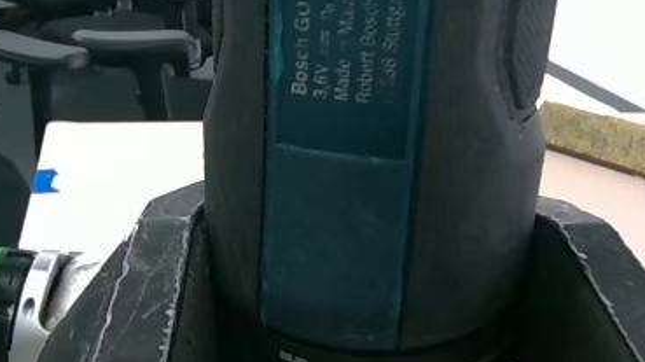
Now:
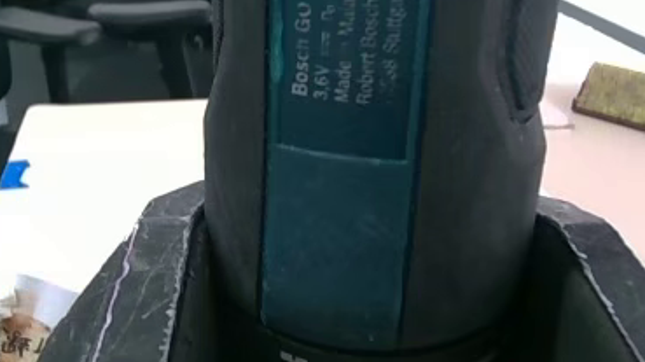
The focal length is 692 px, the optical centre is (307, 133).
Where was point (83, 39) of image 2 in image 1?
[70, 63]
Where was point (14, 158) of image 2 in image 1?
[43, 167]
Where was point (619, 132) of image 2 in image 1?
[564, 160]
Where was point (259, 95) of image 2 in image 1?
on the gripper
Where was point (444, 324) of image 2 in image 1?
on the gripper
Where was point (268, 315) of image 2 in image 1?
on the gripper
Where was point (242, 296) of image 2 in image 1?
on the gripper
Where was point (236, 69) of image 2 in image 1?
on the gripper
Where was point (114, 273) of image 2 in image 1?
on the gripper
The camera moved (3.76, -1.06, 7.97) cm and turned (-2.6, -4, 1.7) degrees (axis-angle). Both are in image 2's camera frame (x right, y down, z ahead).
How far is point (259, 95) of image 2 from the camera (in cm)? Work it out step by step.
Match in image 1: it moves with the camera, so can't triangulate
Depth by eye ≈ 6.4 cm
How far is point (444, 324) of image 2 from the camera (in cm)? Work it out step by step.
Match in image 1: it moves with the camera, so can't triangulate
Depth by eye ≈ 6.9 cm
